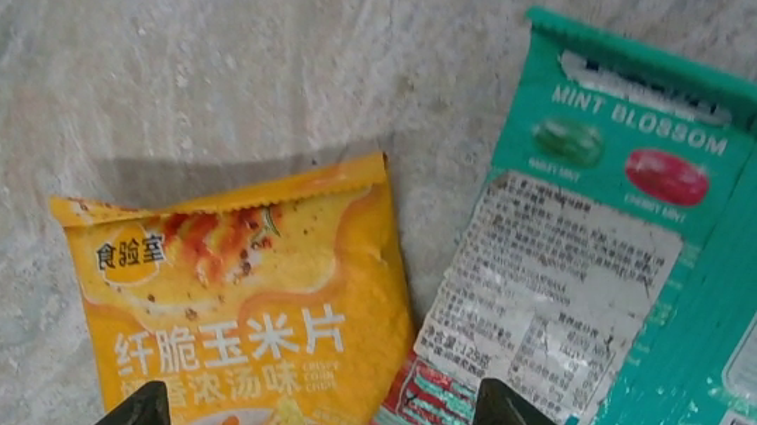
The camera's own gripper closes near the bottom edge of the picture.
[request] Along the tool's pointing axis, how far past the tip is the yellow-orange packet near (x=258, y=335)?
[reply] 0.080m.
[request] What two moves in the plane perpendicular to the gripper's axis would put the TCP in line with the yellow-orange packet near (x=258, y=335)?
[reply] 0.022m to the left; 0.049m down.
